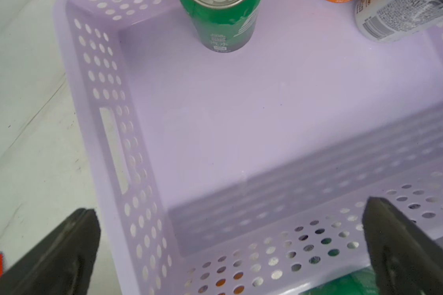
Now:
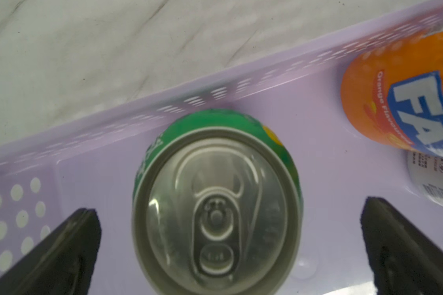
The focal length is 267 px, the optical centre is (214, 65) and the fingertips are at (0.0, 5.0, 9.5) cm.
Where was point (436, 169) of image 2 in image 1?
[366, 5]
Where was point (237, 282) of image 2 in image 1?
out of view
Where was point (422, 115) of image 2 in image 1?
out of view
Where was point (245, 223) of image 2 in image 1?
out of view
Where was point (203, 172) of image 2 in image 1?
out of view
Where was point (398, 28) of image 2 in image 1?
out of view
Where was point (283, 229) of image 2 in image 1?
out of view
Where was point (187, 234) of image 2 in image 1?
out of view
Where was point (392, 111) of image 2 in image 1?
out of view
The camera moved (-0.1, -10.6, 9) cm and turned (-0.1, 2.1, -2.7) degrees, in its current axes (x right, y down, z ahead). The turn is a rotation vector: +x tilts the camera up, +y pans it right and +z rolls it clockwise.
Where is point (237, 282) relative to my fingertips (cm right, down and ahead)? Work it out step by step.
Same point in image 1: out of view, so can't triangulate
Estimated depth ≈ 8.3 cm
Right of the camera ≈ 0.7 cm
Down from the camera ≈ 6.3 cm
Offset = (right, down, depth) - fingertips = (0.7, 6.3, 8.3) - (0.0, 5.0, 9.5) = (0.7, 1.3, -1.2) cm
Between the fingers? yes
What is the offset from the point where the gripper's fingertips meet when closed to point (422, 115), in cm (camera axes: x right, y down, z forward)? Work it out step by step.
Same point in image 1: out of view, so can't triangulate
Estimated depth ≈ 11.5 cm
Right of the camera ≈ 8.9 cm
Down from the camera ≈ 2.0 cm
Offset = (right, down, depth) - fingertips = (8.9, 2.0, 11.5) - (0.0, 5.0, 9.5) = (8.9, -3.0, 2.0) cm
Between the fingers? no
